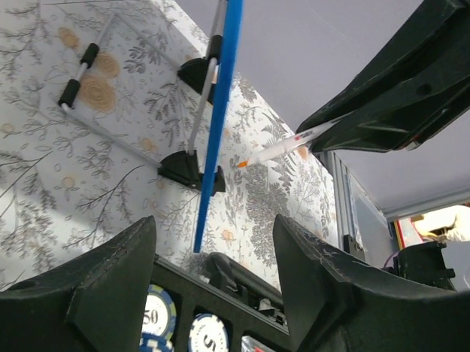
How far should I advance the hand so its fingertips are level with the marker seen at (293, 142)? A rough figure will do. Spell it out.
Nine centimetres.
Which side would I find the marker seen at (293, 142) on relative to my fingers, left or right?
Right.
